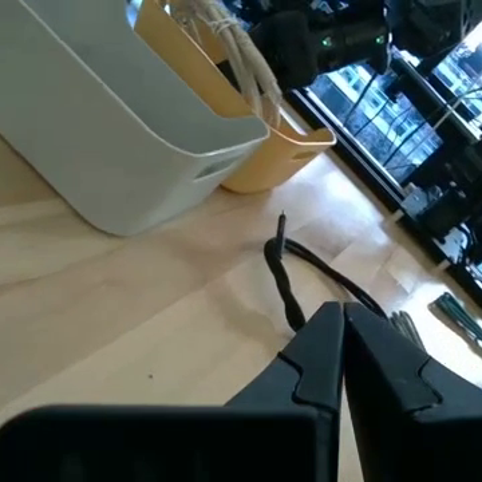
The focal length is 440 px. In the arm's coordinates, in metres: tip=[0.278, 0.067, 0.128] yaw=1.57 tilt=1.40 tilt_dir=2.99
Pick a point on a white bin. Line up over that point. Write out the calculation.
White bin: at (46, 60)
Going straight down, the gripper lands: below the picture
Offset right in the picture ≈ -0.131 m
Offset up in the picture ≈ 0.159 m
Picture right, in the arm's axes = (cos(yaw), sin(yaw)) = (cos(1.57), sin(1.57)) = (0.001, 1.000)
Picture up, in the arm's axes = (-sin(yaw), cos(yaw)) = (-1.000, 0.001)
Move = offset right × picture right + offset up × picture up = -0.131 × (0.001, 1.000) + 0.159 × (-1.000, 0.001) = (-0.159, -0.131) m
Goal = tip + move = (0.278, 0.067) + (-0.159, -0.131) = (0.119, -0.064) m
Distance to move = √((-0.159)² + (-0.131)²) = 0.206 m
Lined up before the move (within 0.02 m)? 0.206 ≥ 0.02, so no
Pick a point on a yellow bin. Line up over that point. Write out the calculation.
Yellow bin: at (289, 147)
Going straight down, the gripper lands: below the picture
Offset right in the picture ≈ 0.023 m
Offset up in the picture ≈ 0.279 m
Picture right, in the arm's axes = (cos(yaw), sin(yaw)) = (cos(1.57), sin(1.57)) = (0.001, 1.000)
Picture up, in the arm's axes = (-sin(yaw), cos(yaw)) = (-1.000, 0.001)
Move = offset right × picture right + offset up × picture up = 0.023 × (0.001, 1.000) + 0.279 × (-1.000, 0.001) = (-0.279, 0.023) m
Goal = tip + move = (0.278, 0.067) + (-0.279, 0.023) = (-0.001, 0.090) m
Distance to move = √((-0.279)² + 0.023²) = 0.280 m
Lined up before the move (within 0.02 m)? 0.280 ≥ 0.02, so no
